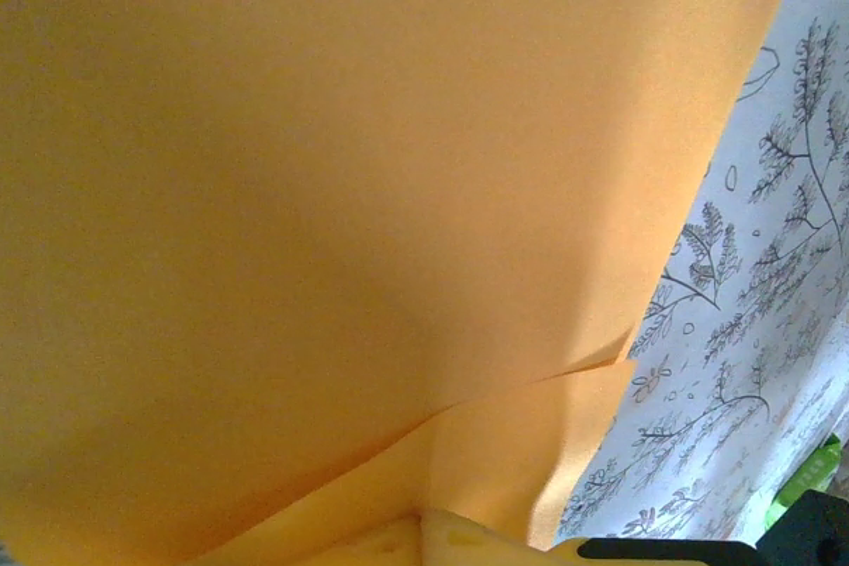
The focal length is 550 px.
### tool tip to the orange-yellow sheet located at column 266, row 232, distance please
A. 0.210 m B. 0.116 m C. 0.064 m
C.

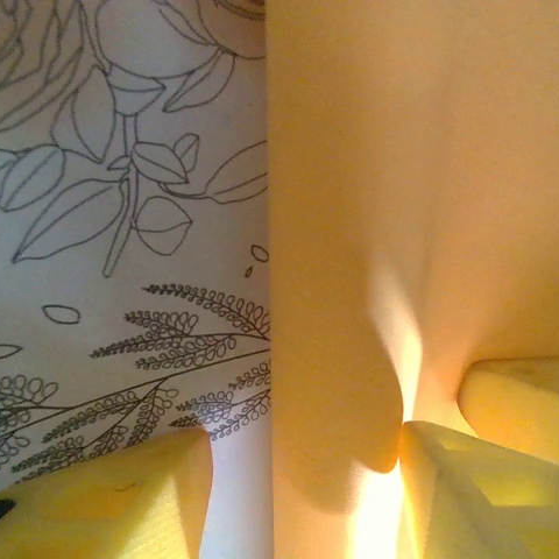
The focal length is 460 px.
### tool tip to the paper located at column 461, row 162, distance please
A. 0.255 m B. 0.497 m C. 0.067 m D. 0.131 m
C.

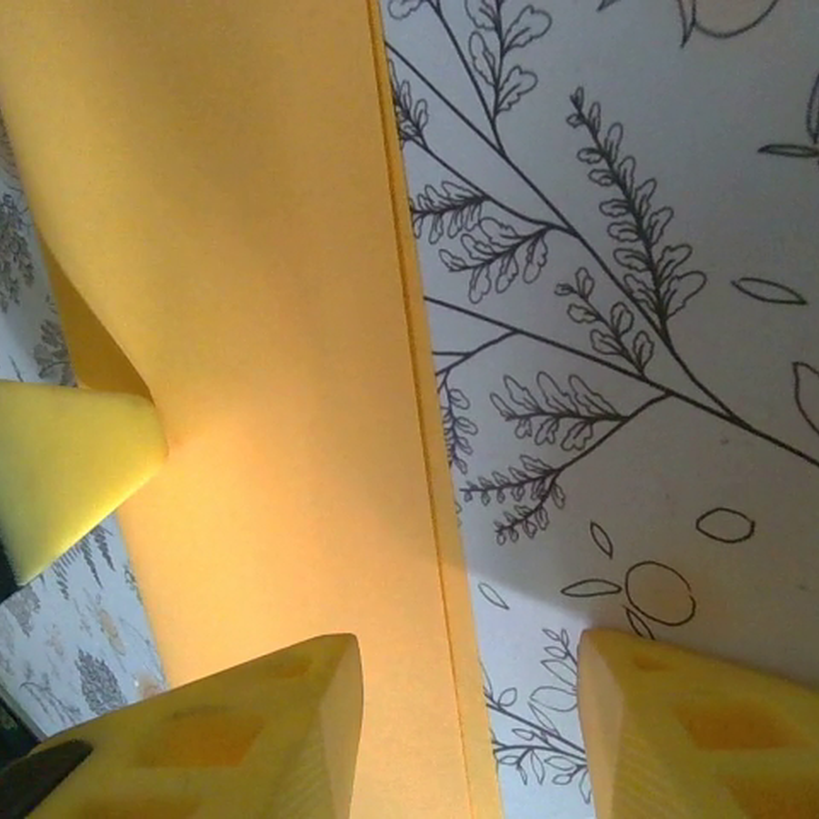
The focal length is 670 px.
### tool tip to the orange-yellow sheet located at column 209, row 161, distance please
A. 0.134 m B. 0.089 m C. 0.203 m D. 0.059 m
B.

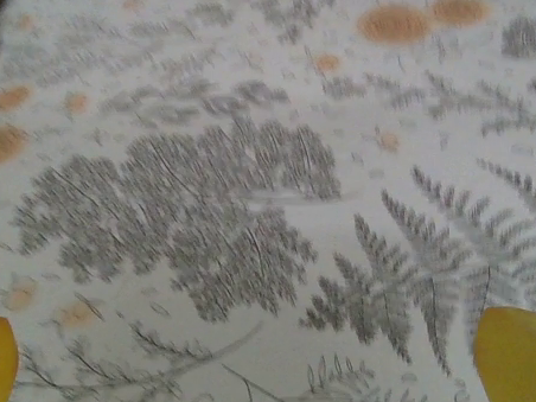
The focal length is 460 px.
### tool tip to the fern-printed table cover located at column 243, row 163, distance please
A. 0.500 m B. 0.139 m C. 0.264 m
B.

